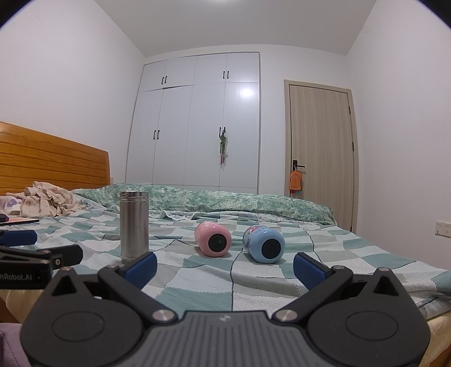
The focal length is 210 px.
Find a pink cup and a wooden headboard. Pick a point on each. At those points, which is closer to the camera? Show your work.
Pink cup: at (213, 238), depth ≈ 48.1 cm
Wooden headboard: at (90, 167), depth ≈ 175.7 cm
Comparison: 48.1 < 175.7
Answer: pink cup
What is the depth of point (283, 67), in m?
2.189
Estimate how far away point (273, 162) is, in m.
2.229
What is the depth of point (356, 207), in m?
2.083
